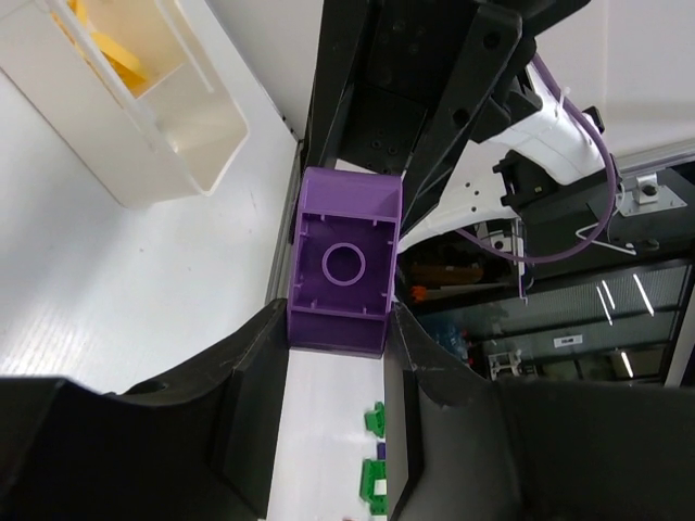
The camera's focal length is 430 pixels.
Of the spot at (121, 384) and the spot at (305, 492), the one in front from the camera's view is the spot at (121, 384).
Of the spot at (280, 68) and the spot at (295, 417), the one in front from the camera's view is the spot at (295, 417).
Of the spot at (336, 309) and the spot at (153, 466), the one in front from the camera's view is the spot at (153, 466).
From where the picture was taken, the spot at (413, 191) is about 7.7 in away.
The real-world distance between the spot at (280, 68) and the spot at (413, 191) is approximately 26.0 in.
The actual distance between the spot at (295, 417) and the spot at (305, 492) is close to 3.8 in.
